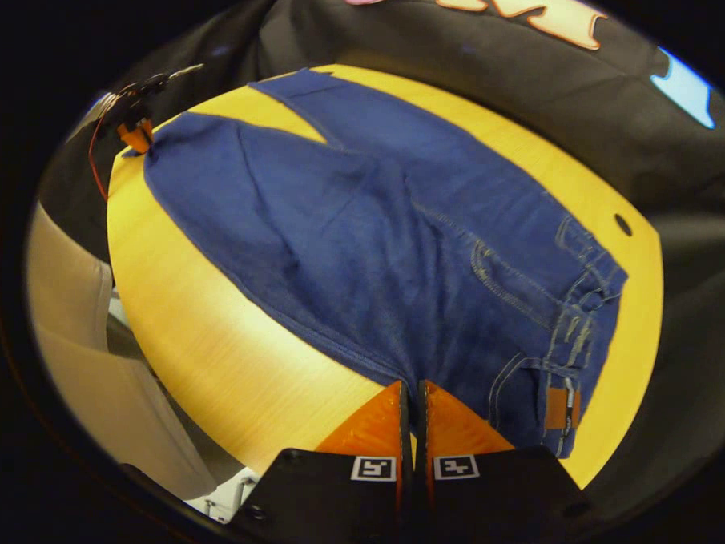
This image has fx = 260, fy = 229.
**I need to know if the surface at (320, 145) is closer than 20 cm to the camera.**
no

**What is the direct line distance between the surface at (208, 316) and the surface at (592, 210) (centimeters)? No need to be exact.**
56 cm

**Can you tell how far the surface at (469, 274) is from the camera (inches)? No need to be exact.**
9 in

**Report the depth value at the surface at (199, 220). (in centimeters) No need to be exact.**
24 cm

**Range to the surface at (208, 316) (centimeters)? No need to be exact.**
19 cm

